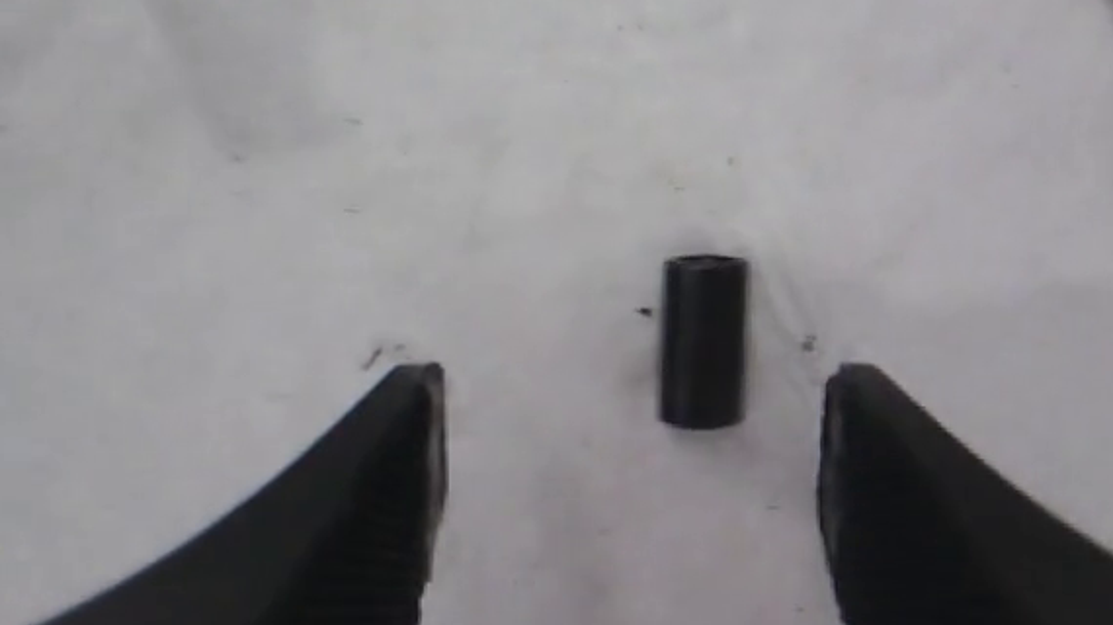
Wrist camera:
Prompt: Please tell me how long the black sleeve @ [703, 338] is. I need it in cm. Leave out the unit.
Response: 3.6

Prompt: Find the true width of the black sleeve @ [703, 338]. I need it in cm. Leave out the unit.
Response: 1.9

